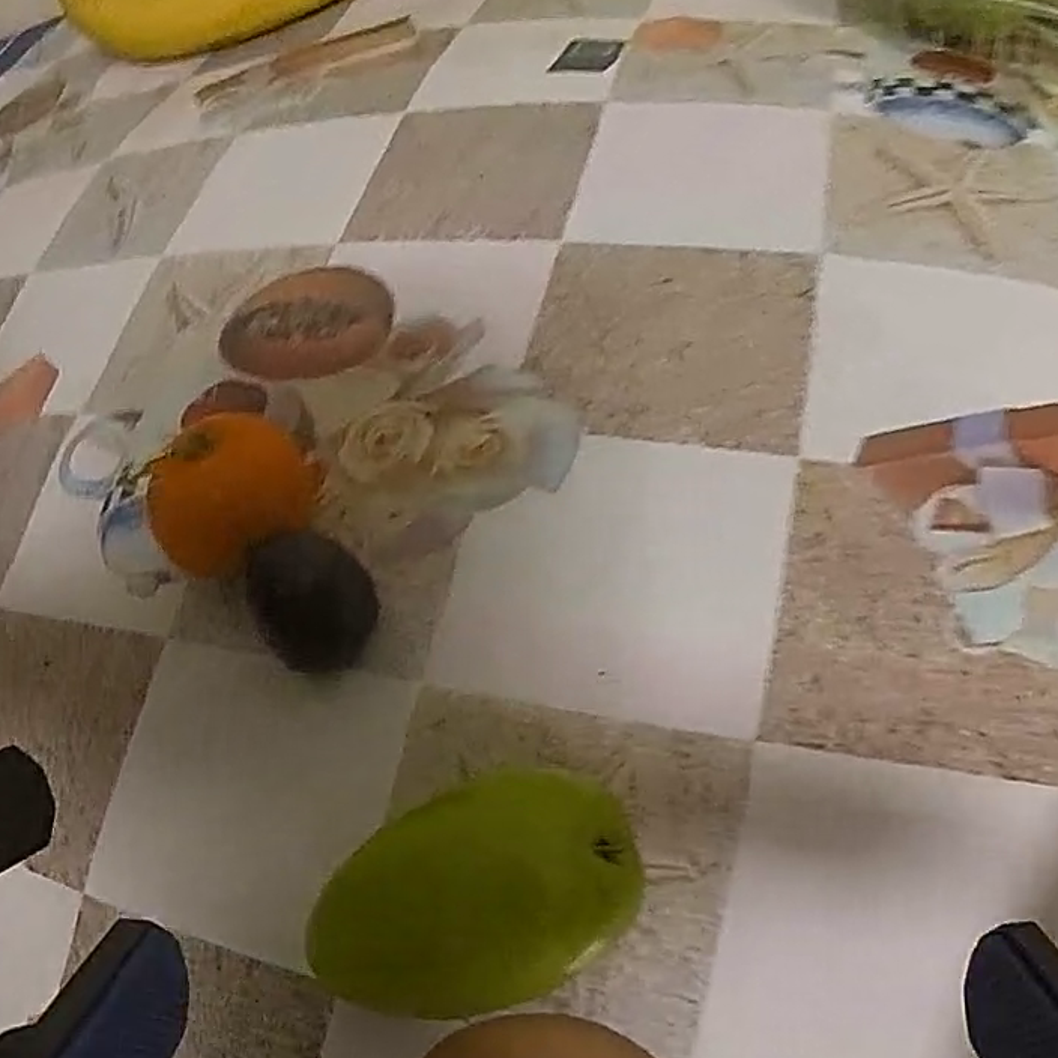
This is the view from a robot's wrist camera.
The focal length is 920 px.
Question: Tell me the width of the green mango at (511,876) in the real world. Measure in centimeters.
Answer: 3.4 centimeters

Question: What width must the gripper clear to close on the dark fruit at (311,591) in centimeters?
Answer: 2.4 centimeters

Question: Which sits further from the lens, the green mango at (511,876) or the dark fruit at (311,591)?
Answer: The dark fruit

